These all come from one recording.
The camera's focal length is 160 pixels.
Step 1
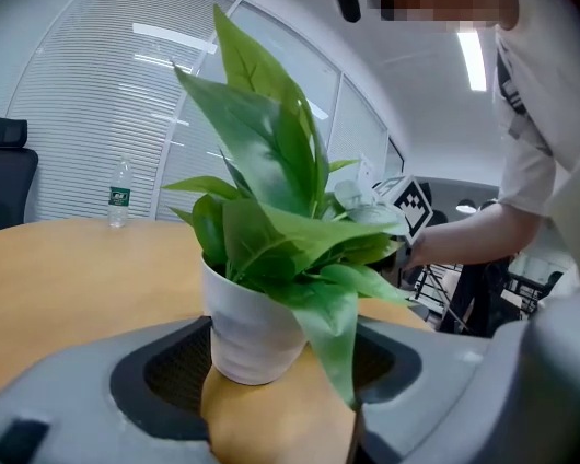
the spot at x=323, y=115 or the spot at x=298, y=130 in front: The spot at x=298, y=130.
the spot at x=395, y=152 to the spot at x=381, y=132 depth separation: 0.46 meters.
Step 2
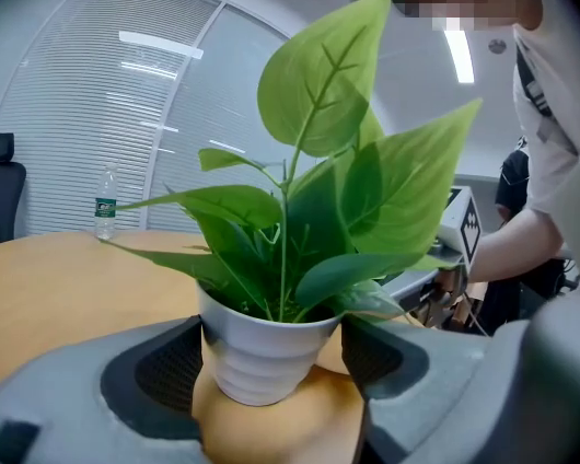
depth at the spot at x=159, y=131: 0.61 meters.
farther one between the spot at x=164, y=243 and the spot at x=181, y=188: The spot at x=181, y=188.
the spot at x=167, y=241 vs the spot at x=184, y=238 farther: The spot at x=184, y=238.
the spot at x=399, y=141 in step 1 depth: 2.33 meters.
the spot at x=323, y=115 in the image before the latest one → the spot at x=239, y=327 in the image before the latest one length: 1.59 meters.
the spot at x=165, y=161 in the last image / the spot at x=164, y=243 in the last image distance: 0.51 meters.
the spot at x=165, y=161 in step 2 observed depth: 0.67 meters.
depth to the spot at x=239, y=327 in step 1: 0.10 meters.
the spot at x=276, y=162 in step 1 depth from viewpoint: 0.10 meters.
